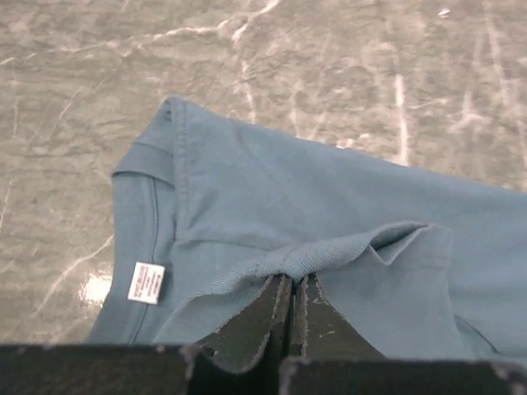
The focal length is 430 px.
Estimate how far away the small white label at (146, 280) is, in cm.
29.4
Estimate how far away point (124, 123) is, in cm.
32.4
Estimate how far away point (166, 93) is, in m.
0.335
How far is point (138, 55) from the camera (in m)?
0.341
